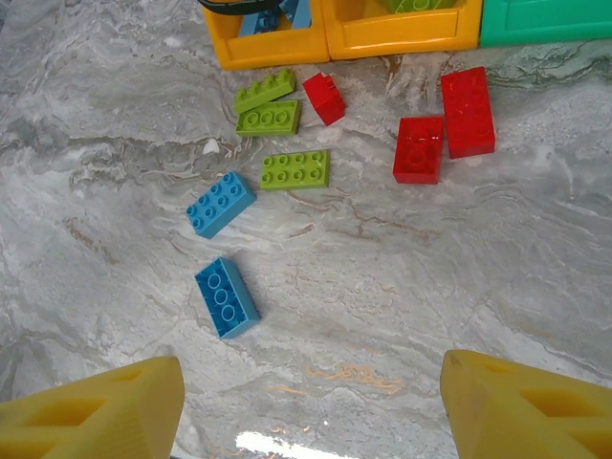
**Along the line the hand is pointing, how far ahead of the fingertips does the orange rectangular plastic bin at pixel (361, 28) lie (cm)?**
27.4 centimetres

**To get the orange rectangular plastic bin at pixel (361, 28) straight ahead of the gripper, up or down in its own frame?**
Up

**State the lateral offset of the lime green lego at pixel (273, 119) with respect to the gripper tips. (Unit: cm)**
Left by 3.3 centimetres

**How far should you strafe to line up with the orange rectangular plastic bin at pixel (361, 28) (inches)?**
Right by 1.7 inches

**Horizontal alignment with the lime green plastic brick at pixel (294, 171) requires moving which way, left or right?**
Left

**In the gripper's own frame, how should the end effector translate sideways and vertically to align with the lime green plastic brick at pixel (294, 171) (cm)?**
Left by 1.2 centimetres; down by 2.4 centimetres

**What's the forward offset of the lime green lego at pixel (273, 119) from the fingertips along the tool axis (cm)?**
30.1 centimetres

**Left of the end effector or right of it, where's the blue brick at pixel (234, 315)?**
Left

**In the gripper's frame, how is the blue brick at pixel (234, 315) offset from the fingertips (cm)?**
Left by 6.0 centimetres; down by 12.3 centimetres; forward by 18.0 centimetres

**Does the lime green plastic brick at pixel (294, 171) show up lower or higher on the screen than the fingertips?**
Higher

